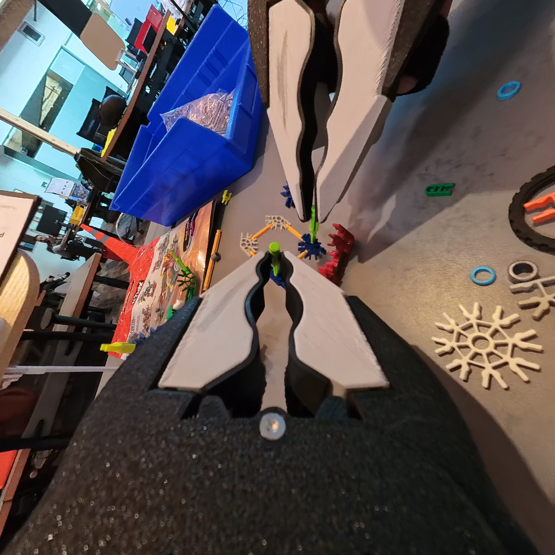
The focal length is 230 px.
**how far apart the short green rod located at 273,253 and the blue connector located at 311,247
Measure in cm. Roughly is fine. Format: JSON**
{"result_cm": 4}

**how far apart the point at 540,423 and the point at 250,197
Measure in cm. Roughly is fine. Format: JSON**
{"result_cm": 30}

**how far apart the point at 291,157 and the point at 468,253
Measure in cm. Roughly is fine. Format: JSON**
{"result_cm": 11}

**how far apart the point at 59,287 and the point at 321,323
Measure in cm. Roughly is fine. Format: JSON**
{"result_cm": 416}

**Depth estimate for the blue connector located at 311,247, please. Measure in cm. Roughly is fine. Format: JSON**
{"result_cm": 17}

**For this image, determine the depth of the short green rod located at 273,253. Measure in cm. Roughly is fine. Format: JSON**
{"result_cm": 13}

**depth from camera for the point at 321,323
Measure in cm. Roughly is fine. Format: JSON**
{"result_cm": 8}

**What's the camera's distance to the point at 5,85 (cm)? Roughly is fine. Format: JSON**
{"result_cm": 459}

